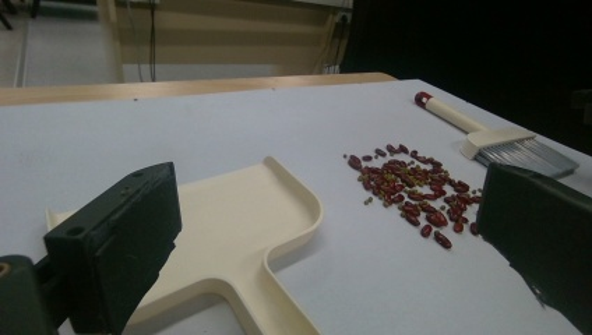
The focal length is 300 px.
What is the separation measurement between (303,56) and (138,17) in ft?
2.745

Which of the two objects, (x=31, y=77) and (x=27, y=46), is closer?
(x=31, y=77)

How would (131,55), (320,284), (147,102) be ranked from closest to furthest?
(320,284)
(147,102)
(131,55)

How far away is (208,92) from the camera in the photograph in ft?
1.508

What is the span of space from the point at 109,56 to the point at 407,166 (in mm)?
1551

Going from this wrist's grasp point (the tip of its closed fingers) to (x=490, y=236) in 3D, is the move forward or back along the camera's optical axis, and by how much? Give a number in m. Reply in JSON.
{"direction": "back", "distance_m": 0.025}

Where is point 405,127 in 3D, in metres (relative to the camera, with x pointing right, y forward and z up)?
(0.164, 0.454, 0.060)

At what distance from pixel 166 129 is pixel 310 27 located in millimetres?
1497

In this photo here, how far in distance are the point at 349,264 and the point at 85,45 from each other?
2.952 metres

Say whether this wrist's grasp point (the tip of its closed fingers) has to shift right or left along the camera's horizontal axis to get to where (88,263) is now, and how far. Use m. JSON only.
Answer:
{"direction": "left", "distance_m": 0.048}

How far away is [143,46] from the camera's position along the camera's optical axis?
52.67 inches

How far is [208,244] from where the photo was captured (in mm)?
208

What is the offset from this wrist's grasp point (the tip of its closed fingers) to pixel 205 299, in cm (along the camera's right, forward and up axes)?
(-6.3, 6.5, -7.5)

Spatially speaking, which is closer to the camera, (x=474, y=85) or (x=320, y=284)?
(x=320, y=284)

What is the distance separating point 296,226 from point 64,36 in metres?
3.135

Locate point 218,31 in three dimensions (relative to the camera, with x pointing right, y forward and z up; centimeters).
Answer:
(-36.6, 142.4, 64.3)

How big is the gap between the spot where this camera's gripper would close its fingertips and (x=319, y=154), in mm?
232

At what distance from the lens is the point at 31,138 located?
0.269m

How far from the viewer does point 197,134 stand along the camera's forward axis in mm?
328

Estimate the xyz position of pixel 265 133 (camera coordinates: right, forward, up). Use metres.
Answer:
(-0.036, 0.359, 0.041)

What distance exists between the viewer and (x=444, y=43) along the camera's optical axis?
101.1cm

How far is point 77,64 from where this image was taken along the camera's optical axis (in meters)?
2.041

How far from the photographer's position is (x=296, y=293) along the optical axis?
0.192 metres

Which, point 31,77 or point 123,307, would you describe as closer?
point 123,307

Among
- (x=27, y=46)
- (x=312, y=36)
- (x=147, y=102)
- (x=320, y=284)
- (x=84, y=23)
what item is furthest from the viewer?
(x=84, y=23)

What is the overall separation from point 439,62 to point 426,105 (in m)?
0.629

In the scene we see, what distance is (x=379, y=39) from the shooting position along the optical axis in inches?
50.75
